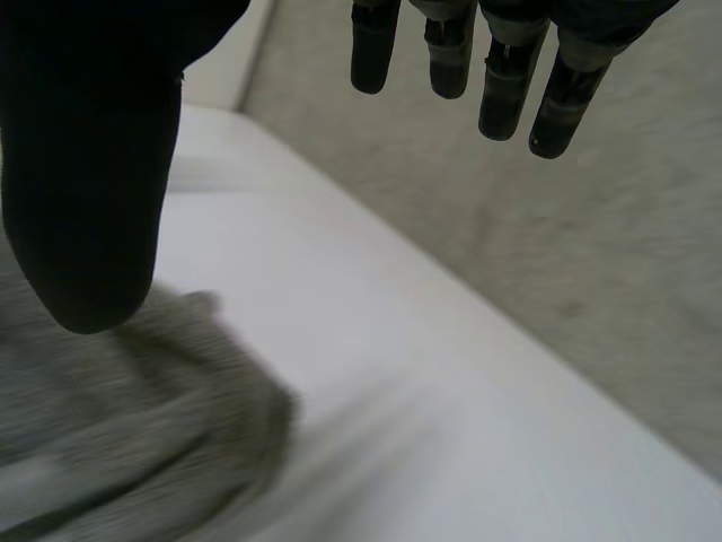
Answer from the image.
is pixel (452, 459) behind pixel (457, 163) depth-wise -> No.
How far does pixel (452, 459) sit from pixel (373, 313)? -> Roughly 195 mm.
For pixel (331, 409) and pixel (342, 280), whose distance to the camera is larger? -> Pixel (342, 280).
